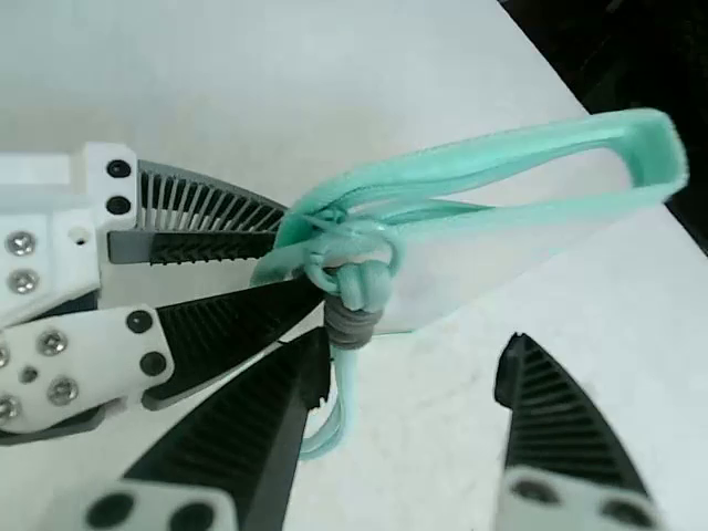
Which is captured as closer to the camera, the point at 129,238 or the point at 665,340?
the point at 129,238

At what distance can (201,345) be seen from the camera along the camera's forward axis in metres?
0.15

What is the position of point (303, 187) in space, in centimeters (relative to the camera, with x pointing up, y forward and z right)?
(5.6, 35.6, -4.4)

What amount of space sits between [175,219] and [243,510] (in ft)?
0.40

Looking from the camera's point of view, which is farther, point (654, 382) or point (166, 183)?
point (654, 382)

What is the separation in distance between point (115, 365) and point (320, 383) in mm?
59

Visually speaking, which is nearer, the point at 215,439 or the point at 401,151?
the point at 215,439

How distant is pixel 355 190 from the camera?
117 millimetres

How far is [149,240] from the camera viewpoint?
0.17 m

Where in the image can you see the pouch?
[532,210]

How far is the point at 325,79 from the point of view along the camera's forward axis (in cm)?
39.5

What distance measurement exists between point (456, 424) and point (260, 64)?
299 mm

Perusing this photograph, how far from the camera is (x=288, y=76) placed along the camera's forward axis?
387 millimetres

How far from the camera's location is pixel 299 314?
0.16m

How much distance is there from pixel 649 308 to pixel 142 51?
1.413ft

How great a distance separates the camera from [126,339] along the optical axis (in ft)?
0.46

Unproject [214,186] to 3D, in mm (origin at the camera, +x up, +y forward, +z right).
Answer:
(29, 180, -55)

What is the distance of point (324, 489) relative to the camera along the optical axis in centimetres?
28.9
